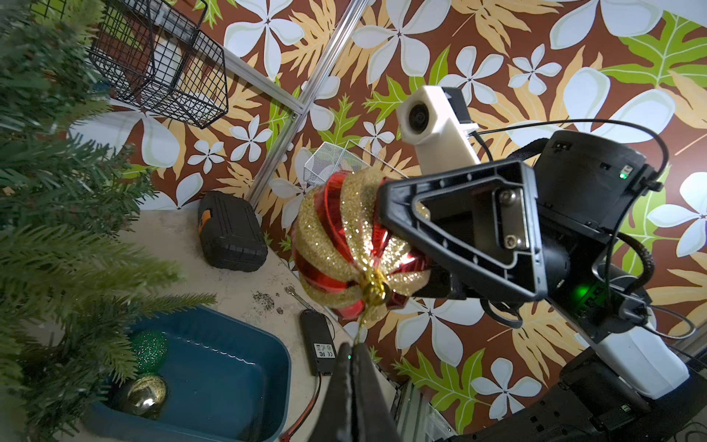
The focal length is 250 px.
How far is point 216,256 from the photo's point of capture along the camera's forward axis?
56.7 centimetres

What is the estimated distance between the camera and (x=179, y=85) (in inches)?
19.41

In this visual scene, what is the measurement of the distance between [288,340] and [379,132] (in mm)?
556

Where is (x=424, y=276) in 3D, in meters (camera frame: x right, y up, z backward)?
(0.034, -0.026, -0.118)

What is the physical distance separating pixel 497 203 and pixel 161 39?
0.58 metres

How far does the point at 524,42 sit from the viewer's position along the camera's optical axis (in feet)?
1.86

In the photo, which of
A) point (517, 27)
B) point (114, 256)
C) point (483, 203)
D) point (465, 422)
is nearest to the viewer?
point (483, 203)

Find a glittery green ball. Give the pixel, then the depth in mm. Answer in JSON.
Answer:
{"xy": [149, 350], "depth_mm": 326}

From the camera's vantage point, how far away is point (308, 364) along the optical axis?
0.53 m

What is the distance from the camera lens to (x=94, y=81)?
133mm

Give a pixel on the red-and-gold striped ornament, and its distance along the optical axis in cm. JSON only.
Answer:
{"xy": [336, 237], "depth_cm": 10.5}

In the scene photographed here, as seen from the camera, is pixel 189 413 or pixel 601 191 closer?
pixel 601 191

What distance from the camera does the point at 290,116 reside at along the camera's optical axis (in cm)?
79.0

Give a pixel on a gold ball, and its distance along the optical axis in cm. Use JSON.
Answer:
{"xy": [147, 394], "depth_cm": 29.6}

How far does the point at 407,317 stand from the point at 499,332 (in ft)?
0.73

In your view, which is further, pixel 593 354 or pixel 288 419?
pixel 288 419

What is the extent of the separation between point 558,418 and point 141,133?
84.1cm

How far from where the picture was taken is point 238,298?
0.56m

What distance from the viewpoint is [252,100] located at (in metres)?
0.66

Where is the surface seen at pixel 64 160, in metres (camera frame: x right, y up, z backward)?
(-0.168, 0.032, -0.144)
